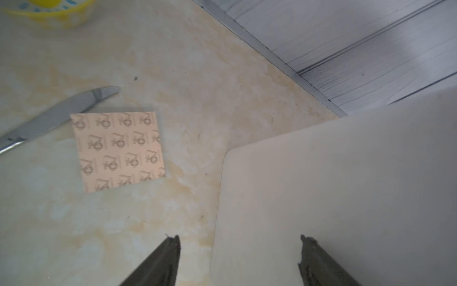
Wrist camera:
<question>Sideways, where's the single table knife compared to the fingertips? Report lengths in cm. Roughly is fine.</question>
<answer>The arm's lateral step to align the jaws with the single table knife is 18cm to the left.</answer>
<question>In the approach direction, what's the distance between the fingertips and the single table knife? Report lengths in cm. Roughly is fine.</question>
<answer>Ignoring sideways offset, the single table knife is ahead of the fingertips along the approach axis by 10cm.</answer>
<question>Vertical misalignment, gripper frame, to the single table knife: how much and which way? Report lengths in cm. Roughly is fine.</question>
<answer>Seen from the wrist camera, the single table knife sits off the gripper axis vertically, at 4cm up.</answer>
